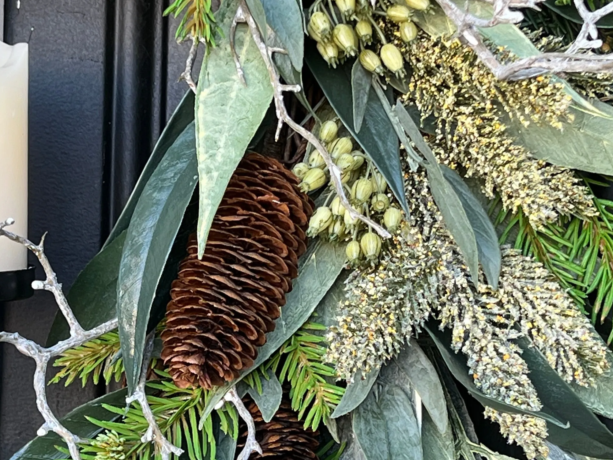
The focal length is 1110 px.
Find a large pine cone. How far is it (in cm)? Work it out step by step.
Location: (236, 276)
Endpoints: (189, 385), (283, 167)
Apparent size = sqrt((283 - 189)^2 + (385 - 167)^2) = 237 px
Real size ≈ 8.4 cm
Depth = focal length * real size / apparent size = 1110 * 8.4 / 237 = 39.3 cm
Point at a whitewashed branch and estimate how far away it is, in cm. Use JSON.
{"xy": [42, 400], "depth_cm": 37.3}
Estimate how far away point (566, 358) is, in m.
0.392
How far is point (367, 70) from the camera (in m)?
0.403
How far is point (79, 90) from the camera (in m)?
0.505
